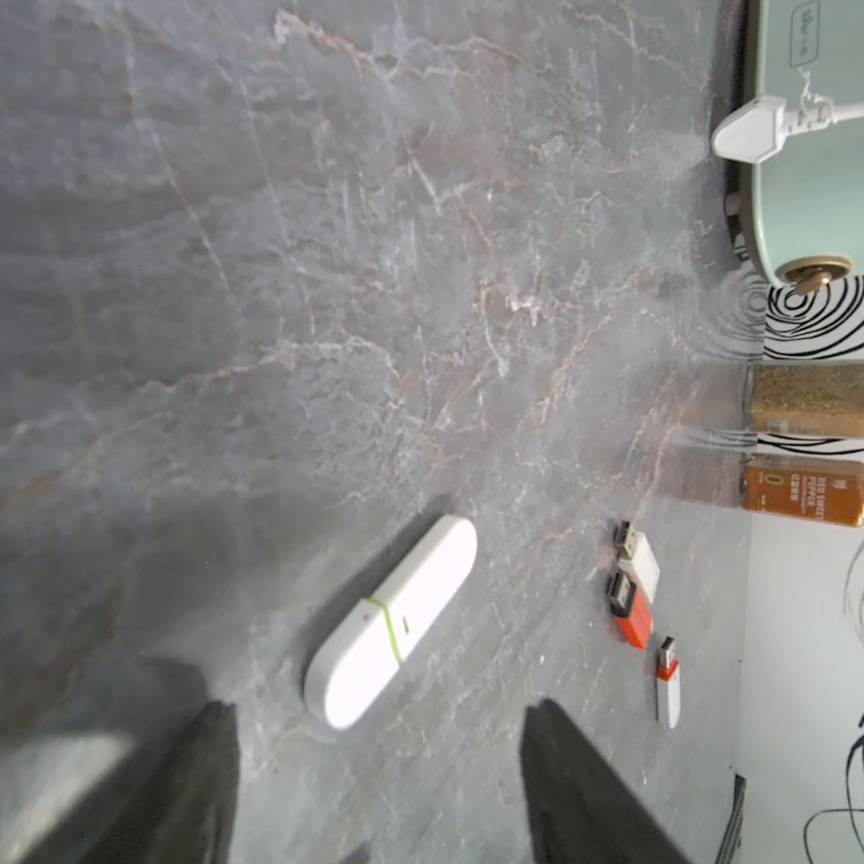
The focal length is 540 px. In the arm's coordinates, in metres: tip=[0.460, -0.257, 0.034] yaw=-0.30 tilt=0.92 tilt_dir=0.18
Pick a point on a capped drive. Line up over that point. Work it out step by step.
Capped drive: at (392, 621)
Where the gripper would land: (303, 681)
Gap right in the image ≈ 0.023 m
Gap up in the image ≈ 0.005 m
Image right, in the arm's axes = (cos(yaw), sin(yaw)) = (cos(-0.30), sin(-0.30)) = (0.955, -0.296)
Image up, in the arm's axes = (-sin(yaw), cos(yaw)) = (0.296, 0.955)
Move = gap right × image right + gap up × image up = 0.023 × (0.955, -0.296) + 0.005 × (0.296, 0.955) = (0.023, -0.002) m
Target = tip + move = (0.460, -0.257) + (0.023, -0.002) = (0.483, -0.259) m
Distance to move = √(0.023² + (-0.002)²) = 0.023 m
Lined up already (within 0.02 m)? 0.023 ≥ 0.02, so no
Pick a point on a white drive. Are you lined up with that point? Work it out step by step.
White drive: at (640, 558)
Where the gripper would land: (303, 681)
Gap right in the image ≈ 0.202 m
Gap up in the image ≈ -0.027 m (measured in the arm's xy plane; from this camera angle, the point appears above the landing spot)
Image right, in the arm's axes = (cos(yaw), sin(yaw)) = (cos(-0.30), sin(-0.30)) = (0.955, -0.296)
Image up, in the arm's axes = (-sin(yaw), cos(yaw)) = (0.296, 0.955)
Move = gap right × image right + gap up × image up = 0.202 × (0.955, -0.296) + (-0.027) × (0.296, 0.955) = (0.185, -0.086) m
Target = tip + move = (0.460, -0.257) + (0.185, -0.086) = (0.645, -0.343) m
Distance to move = √(0.185² + (-0.086)²) = 0.204 m
Lined up (within 0.02 m)? 0.204 ≥ 0.02, so no
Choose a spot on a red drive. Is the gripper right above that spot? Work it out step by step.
Red drive: at (630, 611)
Where the gripper would land: (303, 681)
Gap right in the image ≈ 0.191 m
Gap up in the image ≈ -0.048 m (measured in the arm's xy plane; from this camera angle, the point appears above the landing spot)
Image right, in the arm's axes = (cos(yaw), sin(yaw)) = (cos(-0.30), sin(-0.30)) = (0.955, -0.296)
Image up, in the arm's axes = (-sin(yaw), cos(yaw)) = (0.296, 0.955)
Move = gap right × image right + gap up × image up = 0.191 × (0.955, -0.296) + (-0.048) × (0.296, 0.955) = (0.168, -0.102) m
Target = tip + move = (0.460, -0.257) + (0.168, -0.102) = (0.628, -0.359) m
Distance to move = √(0.168² + (-0.102)²) = 0.197 m
Lined up (within 0.02 m)? 0.197 ≥ 0.02, so no
